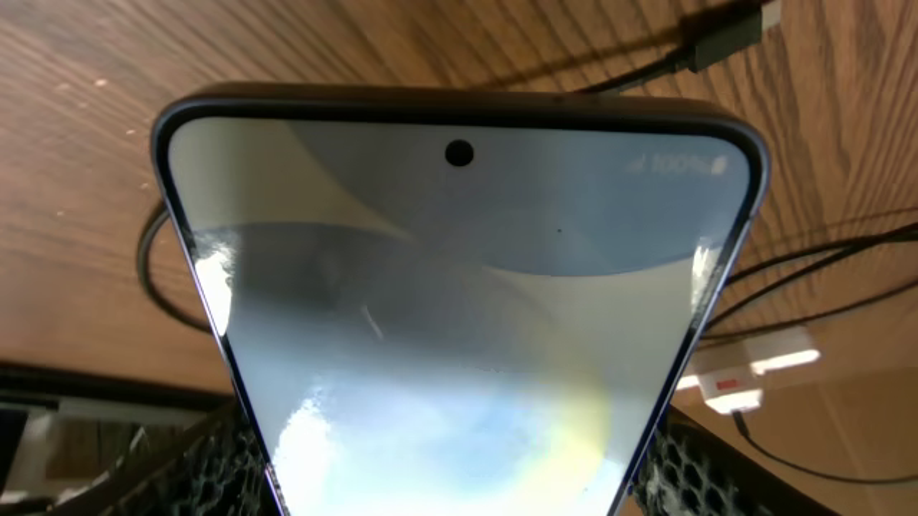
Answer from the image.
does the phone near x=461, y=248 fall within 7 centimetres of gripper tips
Yes
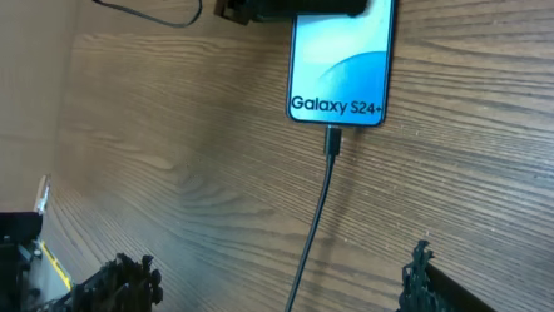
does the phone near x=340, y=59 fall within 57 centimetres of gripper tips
Yes
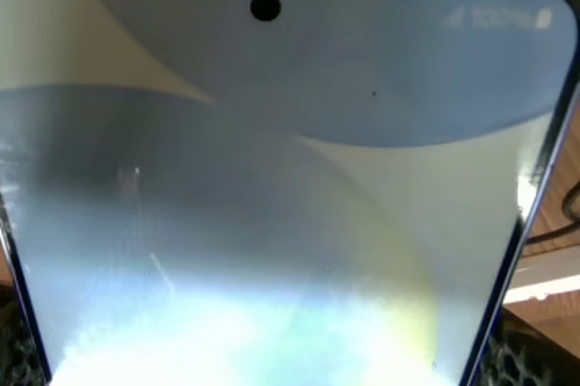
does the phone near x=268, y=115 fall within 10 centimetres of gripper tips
Yes
